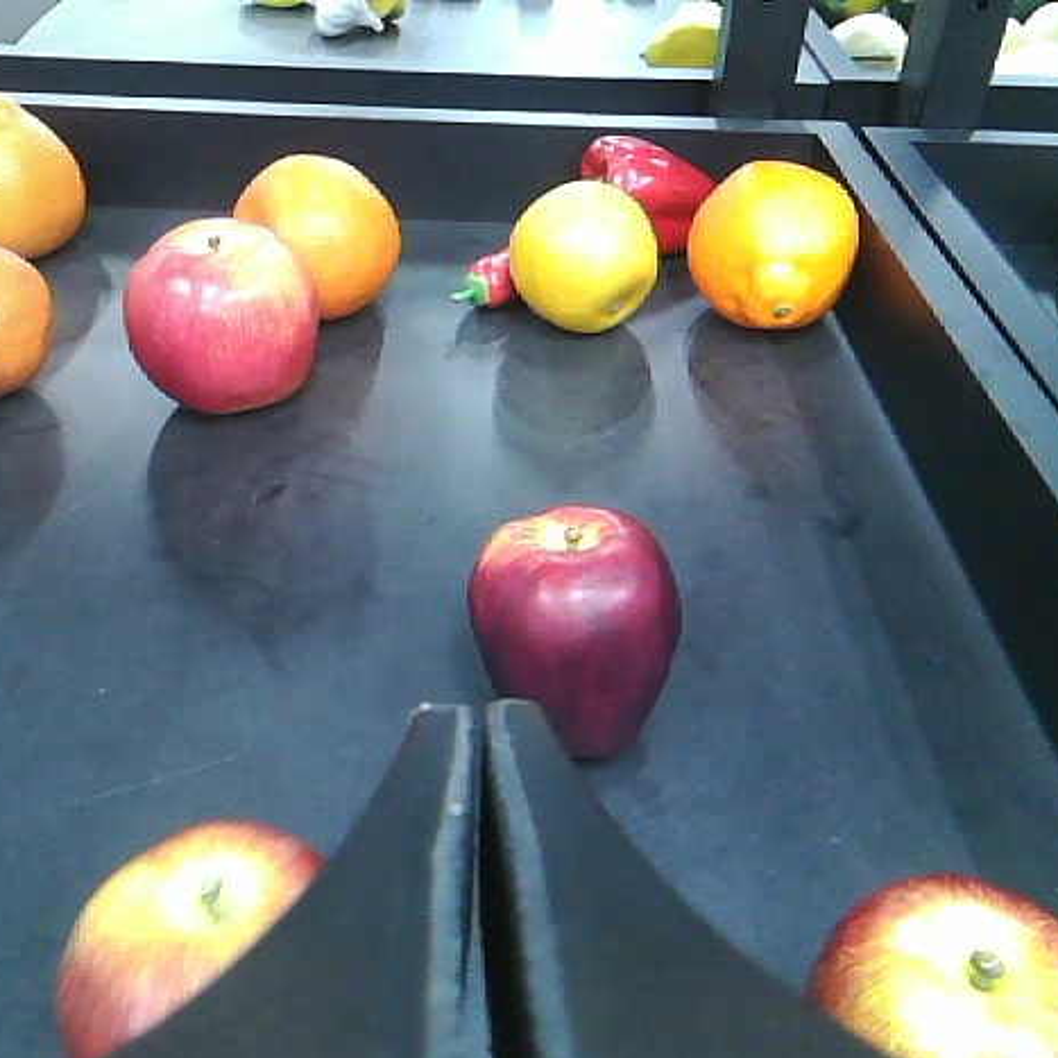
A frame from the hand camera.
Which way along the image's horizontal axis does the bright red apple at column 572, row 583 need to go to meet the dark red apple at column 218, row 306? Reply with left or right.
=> left
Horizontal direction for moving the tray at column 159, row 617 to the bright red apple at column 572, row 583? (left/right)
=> right
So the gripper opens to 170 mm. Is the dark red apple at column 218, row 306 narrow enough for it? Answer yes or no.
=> yes
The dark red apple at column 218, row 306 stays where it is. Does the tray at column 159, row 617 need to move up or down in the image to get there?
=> up
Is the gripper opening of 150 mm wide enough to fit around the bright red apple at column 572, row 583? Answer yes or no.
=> yes
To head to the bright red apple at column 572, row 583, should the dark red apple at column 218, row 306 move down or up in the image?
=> down
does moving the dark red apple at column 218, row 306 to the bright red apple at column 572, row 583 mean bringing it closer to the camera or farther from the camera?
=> closer
